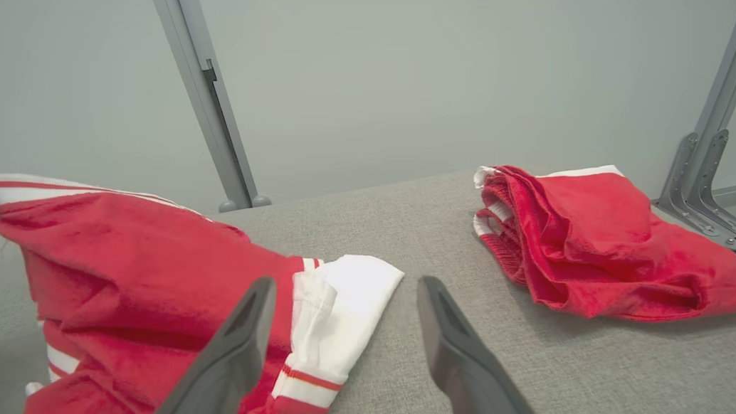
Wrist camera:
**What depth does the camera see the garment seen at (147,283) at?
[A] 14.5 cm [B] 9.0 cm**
[A] 14.5 cm

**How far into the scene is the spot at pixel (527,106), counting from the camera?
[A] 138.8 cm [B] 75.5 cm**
[B] 75.5 cm

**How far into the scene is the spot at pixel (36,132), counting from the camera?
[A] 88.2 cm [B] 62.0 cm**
[B] 62.0 cm

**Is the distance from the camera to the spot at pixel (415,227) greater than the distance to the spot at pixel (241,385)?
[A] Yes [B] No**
[A] Yes

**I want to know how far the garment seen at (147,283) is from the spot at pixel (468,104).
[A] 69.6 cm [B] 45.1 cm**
[A] 69.6 cm

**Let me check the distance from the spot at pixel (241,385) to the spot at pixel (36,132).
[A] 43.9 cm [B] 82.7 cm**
[B] 82.7 cm

